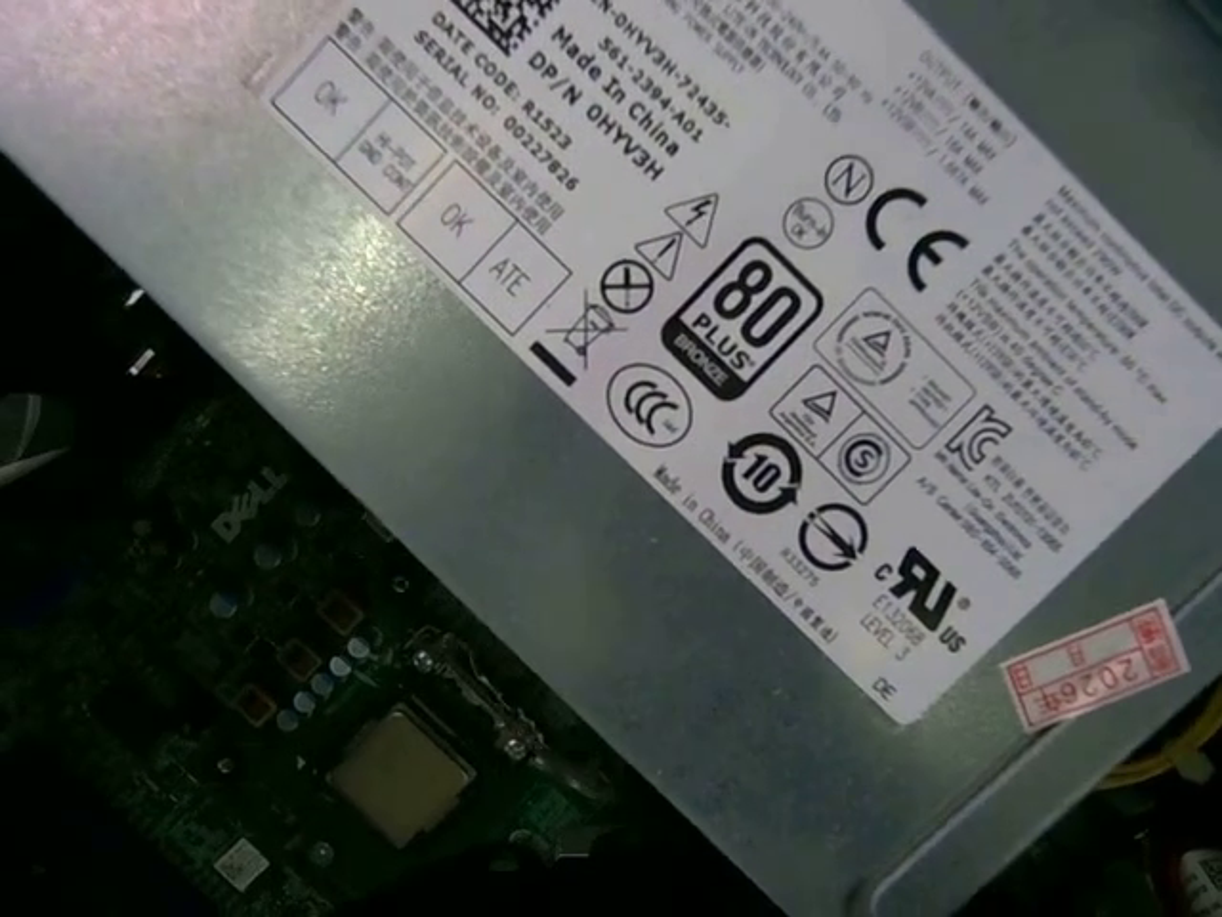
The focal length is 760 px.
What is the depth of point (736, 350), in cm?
6.4
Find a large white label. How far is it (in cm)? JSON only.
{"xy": [764, 325], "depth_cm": 6.3}
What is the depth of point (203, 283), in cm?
6.4
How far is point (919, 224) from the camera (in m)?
0.062
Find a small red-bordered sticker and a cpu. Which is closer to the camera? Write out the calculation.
Small red-bordered sticker: pixel (1093, 665), depth ≈ 6.5 cm
Cpu: pixel (403, 774), depth ≈ 21.0 cm
Compare the depths: 6.5 < 21.0
Closer: small red-bordered sticker
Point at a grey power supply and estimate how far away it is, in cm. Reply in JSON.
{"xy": [384, 402], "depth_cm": 6.5}
